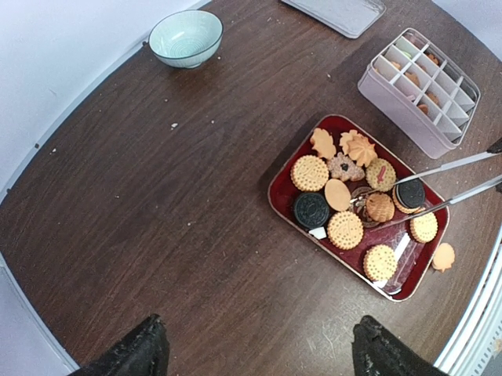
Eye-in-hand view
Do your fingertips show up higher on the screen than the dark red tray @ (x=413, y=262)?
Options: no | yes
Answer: no
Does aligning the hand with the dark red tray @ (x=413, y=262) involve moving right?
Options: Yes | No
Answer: Yes
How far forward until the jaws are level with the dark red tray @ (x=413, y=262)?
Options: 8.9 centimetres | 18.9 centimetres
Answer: 18.9 centimetres
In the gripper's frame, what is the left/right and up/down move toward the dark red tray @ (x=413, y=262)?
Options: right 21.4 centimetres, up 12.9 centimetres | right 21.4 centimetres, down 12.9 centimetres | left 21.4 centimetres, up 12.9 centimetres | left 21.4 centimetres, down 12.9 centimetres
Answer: right 21.4 centimetres, down 12.9 centimetres
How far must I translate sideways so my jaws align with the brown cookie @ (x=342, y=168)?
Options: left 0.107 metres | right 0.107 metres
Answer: right 0.107 metres
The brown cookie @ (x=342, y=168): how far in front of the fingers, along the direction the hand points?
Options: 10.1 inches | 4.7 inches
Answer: 10.1 inches
